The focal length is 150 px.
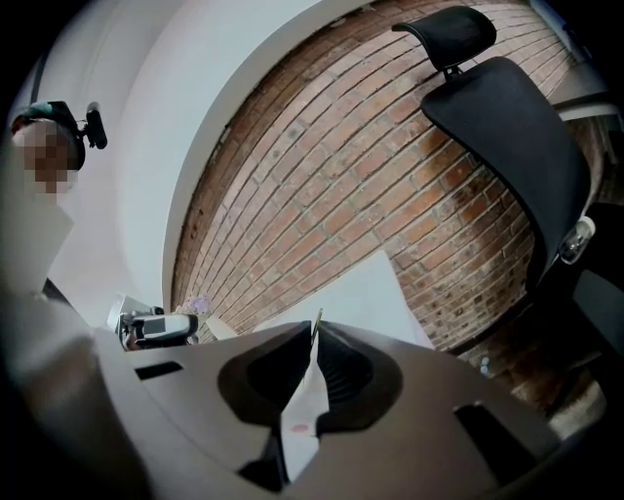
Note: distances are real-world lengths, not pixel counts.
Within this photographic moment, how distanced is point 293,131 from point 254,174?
198 millimetres

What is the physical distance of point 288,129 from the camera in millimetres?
389

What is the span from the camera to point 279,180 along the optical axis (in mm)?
456

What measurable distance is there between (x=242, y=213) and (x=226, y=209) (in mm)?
91

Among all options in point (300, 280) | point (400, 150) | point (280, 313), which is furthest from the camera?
point (280, 313)

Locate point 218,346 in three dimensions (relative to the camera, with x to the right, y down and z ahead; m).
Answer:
(-0.050, 0.051, 0.061)

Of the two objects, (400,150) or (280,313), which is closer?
(400,150)

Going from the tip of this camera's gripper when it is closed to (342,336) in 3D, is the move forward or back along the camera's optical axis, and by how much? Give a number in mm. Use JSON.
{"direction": "back", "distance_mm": 24}

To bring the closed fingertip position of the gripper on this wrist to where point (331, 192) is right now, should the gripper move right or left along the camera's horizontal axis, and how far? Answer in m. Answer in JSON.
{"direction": "right", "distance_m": 0.062}

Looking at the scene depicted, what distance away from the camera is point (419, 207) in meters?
0.362

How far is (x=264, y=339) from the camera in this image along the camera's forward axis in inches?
2.97

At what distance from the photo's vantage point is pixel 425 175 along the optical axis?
1.074 feet

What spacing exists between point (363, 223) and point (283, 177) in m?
0.294

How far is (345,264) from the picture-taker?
489 millimetres

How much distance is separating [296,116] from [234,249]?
0.576 metres

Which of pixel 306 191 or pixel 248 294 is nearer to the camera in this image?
pixel 306 191

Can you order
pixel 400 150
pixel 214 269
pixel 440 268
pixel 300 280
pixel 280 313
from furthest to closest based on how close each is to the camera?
pixel 214 269, pixel 280 313, pixel 300 280, pixel 440 268, pixel 400 150

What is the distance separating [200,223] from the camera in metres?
0.642

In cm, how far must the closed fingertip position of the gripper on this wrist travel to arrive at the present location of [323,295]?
40.5

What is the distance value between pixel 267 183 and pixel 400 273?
542 mm

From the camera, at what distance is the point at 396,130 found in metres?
0.309

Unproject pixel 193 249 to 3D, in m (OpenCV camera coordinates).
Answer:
(-0.716, 0.004, 0.737)

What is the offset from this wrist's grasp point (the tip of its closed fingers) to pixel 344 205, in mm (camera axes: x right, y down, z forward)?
(100, -182, 319)

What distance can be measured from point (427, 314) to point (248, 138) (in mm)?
943

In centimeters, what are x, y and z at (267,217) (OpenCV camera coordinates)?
(-16.7, -11.5, 51.6)

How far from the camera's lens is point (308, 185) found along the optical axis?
0.435m

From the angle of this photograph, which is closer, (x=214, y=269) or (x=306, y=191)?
(x=306, y=191)
